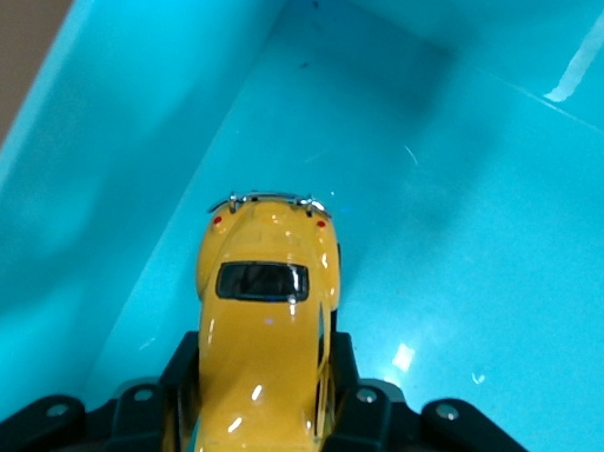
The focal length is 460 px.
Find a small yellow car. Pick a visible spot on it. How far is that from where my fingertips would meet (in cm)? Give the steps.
Where the fingertips would meet: at (269, 359), depth: about 16.4 cm
Small yellow car: at (269, 261), depth: about 12.8 cm
Ahead = object depth - fingertip depth = 12.8 - 16.4 = -3.6 cm
Right of the fingertips: about 0.2 cm
Down from the fingertips: about -4.1 cm
Distance = sqrt(ahead^2 + right^2 + down^2) = sqrt((-3.6)^2 + 0.2^2 + (-4.1)^2) = 5.5 cm
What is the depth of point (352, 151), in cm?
19.5
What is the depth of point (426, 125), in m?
0.191
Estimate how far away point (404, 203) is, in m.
0.193
